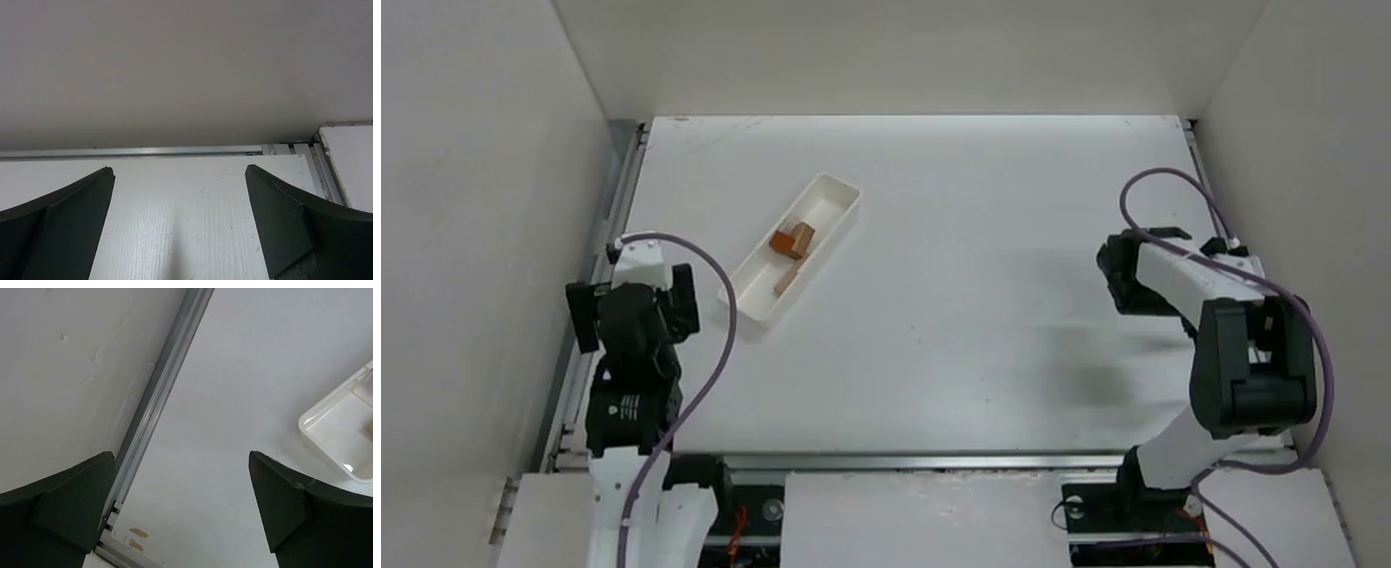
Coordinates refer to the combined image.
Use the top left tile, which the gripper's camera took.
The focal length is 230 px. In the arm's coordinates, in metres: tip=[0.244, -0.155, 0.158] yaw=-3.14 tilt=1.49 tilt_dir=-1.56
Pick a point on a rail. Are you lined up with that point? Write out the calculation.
Rail: pixel (146, 151)
Going straight down, the gripper lands at: (192, 229)
Gap right in the picture ≈ -0.066 m
Gap up in the picture ≈ 0.112 m
Picture right, in the arm's axes = (cos(yaw), sin(yaw)) = (cos(-3.14), sin(-3.14)) = (-1.000, -0.002)
Picture up, in the arm's axes = (-sin(yaw), cos(yaw)) = (0.002, -1.000)
Move = gap right × picture right + gap up × picture up = -0.066 × (-1.000, -0.002) + 0.112 × (0.002, -1.000) = (0.066, -0.112) m
Target = tip + move = (0.244, -0.155) + (0.066, -0.112) = (0.310, -0.267) m
Distance to move = √(0.066² + (-0.112)²) = 0.130 m
Lined up (within 0.02 m)? 0.130 ≥ 0.02, so no
